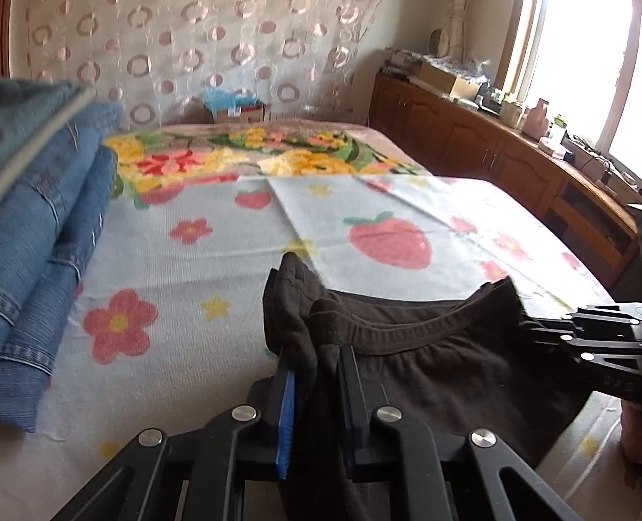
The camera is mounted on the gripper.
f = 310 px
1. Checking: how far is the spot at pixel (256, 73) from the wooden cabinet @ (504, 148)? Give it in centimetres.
141.5 centimetres
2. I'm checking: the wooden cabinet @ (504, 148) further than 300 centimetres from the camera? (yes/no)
no
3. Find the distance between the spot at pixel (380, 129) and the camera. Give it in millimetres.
1968 millimetres
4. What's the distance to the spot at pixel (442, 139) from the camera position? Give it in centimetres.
152.7 centimetres
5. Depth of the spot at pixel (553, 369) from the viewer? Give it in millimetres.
140 millimetres
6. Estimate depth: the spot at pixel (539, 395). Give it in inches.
5.2 inches
